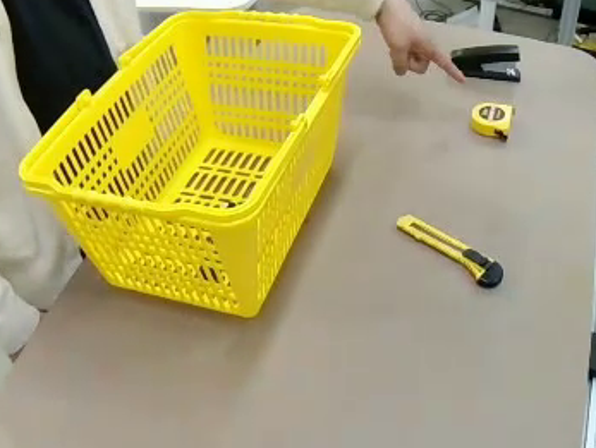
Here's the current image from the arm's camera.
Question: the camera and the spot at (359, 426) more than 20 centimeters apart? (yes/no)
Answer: Yes.

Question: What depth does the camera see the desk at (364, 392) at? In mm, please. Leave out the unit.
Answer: 583

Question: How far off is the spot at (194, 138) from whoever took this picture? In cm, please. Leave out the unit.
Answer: 84.7

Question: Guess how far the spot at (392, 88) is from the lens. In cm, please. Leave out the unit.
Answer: 95.9

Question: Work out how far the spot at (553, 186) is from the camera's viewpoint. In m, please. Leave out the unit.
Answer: 0.774

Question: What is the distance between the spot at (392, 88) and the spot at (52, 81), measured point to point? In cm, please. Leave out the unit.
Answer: 51.6

